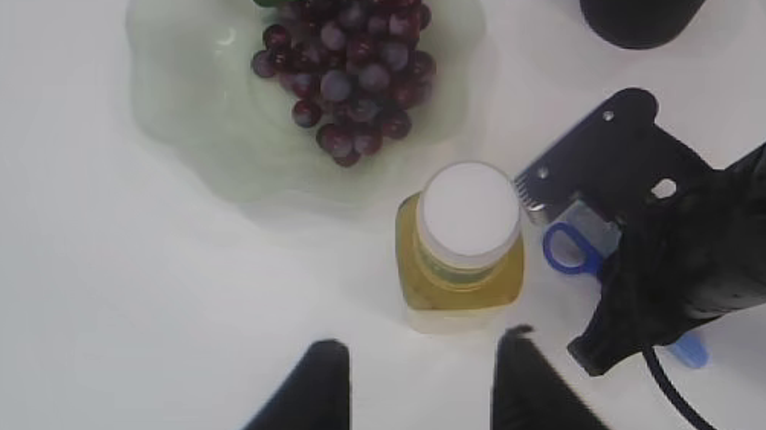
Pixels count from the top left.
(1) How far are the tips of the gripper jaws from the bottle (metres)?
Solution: About 0.160 m
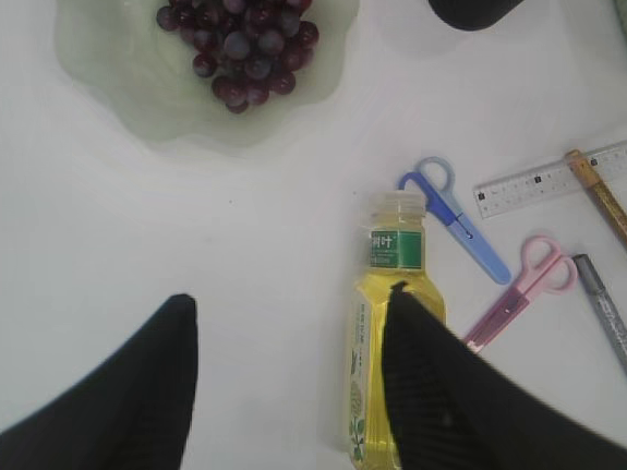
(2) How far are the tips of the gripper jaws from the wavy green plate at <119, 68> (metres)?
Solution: About 0.337 m
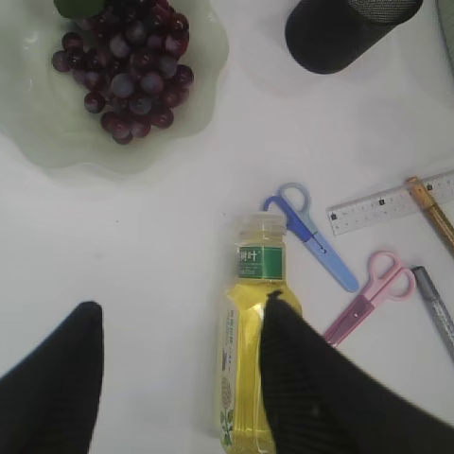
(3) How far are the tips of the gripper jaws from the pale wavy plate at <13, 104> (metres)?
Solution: About 0.335 m
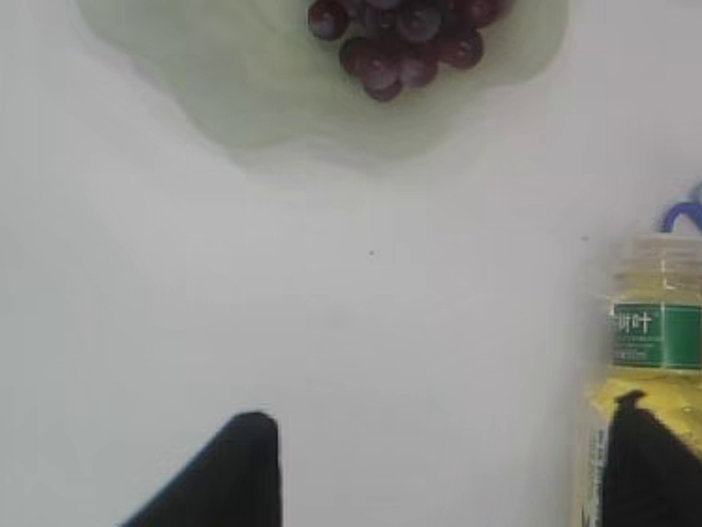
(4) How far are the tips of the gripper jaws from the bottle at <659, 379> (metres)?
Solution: About 0.288 m
